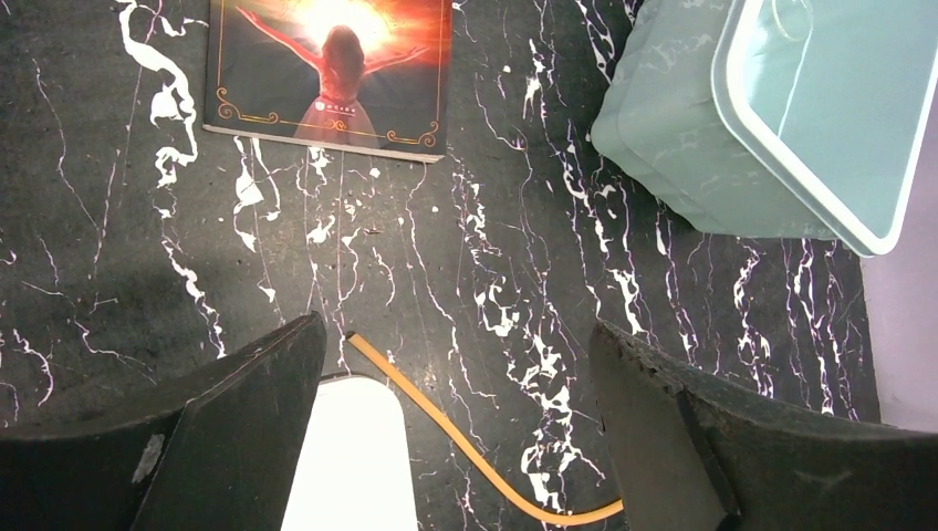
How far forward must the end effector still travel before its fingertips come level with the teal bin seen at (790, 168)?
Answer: 146 millimetres or so.
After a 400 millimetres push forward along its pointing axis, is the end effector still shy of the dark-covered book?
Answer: no
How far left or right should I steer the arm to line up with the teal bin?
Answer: Probably 200 millimetres right.
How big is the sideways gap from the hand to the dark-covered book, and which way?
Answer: Just about 78 millimetres left.
